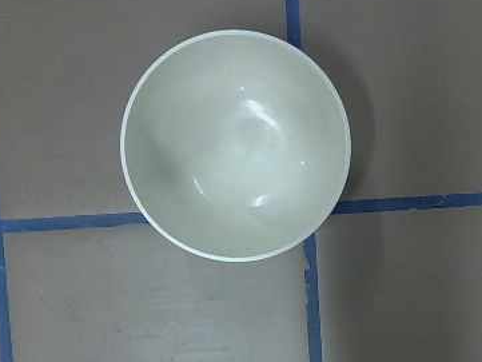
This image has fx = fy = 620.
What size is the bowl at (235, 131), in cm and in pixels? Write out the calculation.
True size ~ 15.3 cm
Edge pixels: (235, 30), (235, 261)
Size in pixels = 261 - 30 = 231 px
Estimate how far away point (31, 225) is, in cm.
47.3
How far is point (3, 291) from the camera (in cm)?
47.6
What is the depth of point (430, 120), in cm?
47.1
